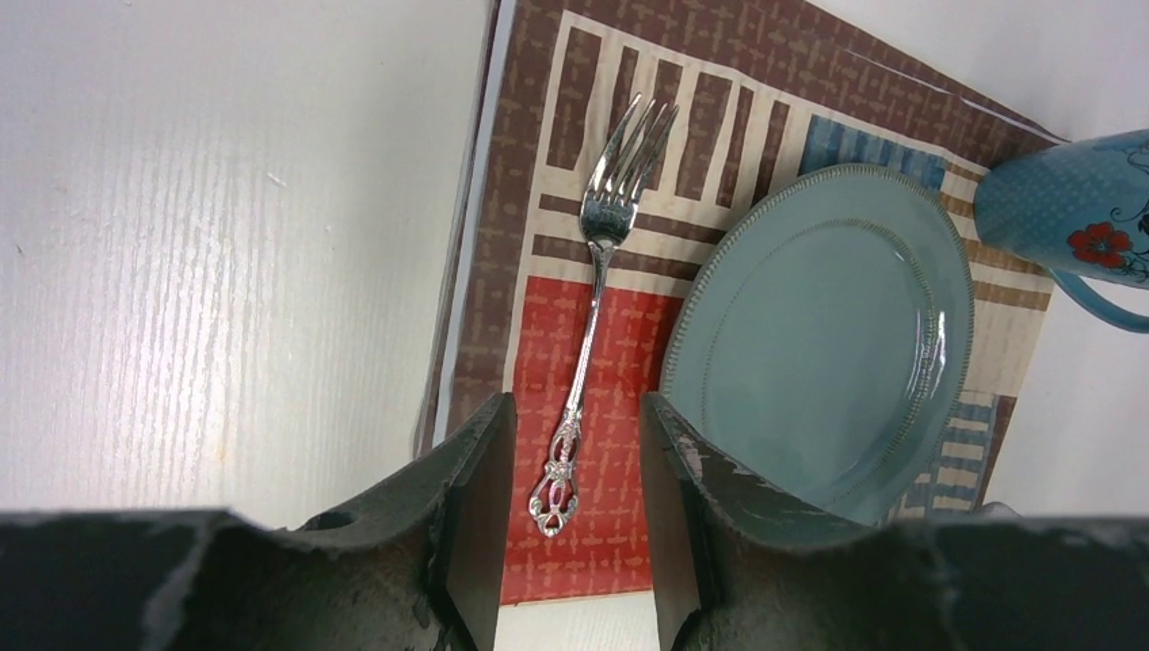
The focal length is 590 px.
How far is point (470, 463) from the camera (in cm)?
9.5
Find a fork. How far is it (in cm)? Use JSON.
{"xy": [628, 162], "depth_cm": 25.9}
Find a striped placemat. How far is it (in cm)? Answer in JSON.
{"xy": [804, 98], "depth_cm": 28.9}
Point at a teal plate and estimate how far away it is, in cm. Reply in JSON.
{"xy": [820, 349], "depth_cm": 32.5}
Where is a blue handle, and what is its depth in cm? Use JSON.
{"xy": [1114, 315], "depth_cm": 34.8}
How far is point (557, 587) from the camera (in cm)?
28.7
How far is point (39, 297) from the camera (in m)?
0.19
